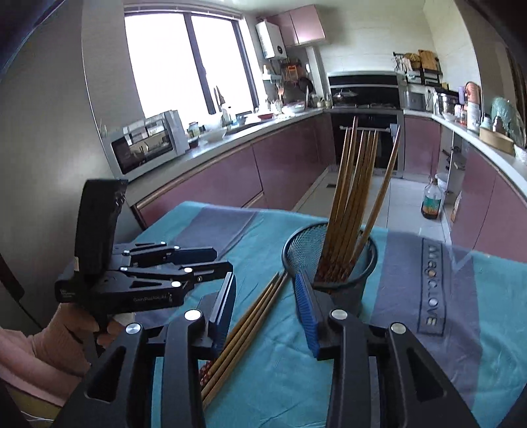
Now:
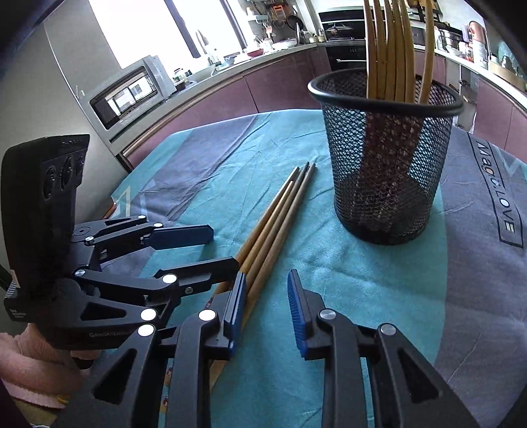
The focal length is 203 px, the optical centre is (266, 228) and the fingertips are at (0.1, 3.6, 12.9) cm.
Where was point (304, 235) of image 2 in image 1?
[274, 322]
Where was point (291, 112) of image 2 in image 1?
[281, 215]
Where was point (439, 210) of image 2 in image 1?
[368, 312]
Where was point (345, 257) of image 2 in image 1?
[295, 340]
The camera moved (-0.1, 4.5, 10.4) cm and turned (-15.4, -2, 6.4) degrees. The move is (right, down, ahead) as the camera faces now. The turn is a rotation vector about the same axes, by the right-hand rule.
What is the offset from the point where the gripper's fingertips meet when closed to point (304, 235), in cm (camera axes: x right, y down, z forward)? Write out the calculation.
Match in image 1: (274, 322)
Lens distortion: too large to triangulate
Depth ≈ 15.2 cm
Right of the camera = (x − centre x) × depth ÷ focal length = (304 − 266) × 15.2 ÷ 203 = 2.8 cm
Down from the camera = (y − centre y) × depth ÷ focal length = (235 − 228) × 15.2 ÷ 203 = 0.5 cm
From the fingertips = (right, down, depth) − fingertips = (2.8, 0.5, 15.2) − (0.1, 3.6, 12.9) = (2.7, -3.1, 2.3) cm
Between the fingers? no
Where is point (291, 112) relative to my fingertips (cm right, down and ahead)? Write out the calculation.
Match in image 1: (281, 215)
Lens distortion: too large to triangulate
Depth ≈ 28.0 cm
Right of the camera ≈ 4.1 cm
Down from the camera ≈ -18.2 cm
From the fingertips = (right, down, depth) − fingertips = (4.1, -18.2, 28.0) − (0.1, 3.6, 12.9) = (4.0, -21.8, 15.1) cm
Between the fingers? no
